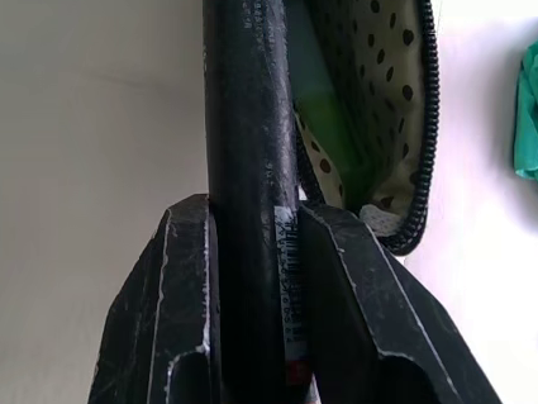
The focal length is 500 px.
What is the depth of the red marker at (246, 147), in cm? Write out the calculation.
Actual size ~ 1.7 cm
Endpoints: (207, 150), (295, 145)
Size in the image = sqrt((295 - 207)**2 + (150 - 145)**2) = 88 px
Depth = focal length * actual size / size in the image = 500 * 1.7 / 88 = 9.7 cm
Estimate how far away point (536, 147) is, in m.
0.352
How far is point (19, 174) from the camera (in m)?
0.141
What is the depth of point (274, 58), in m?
0.099
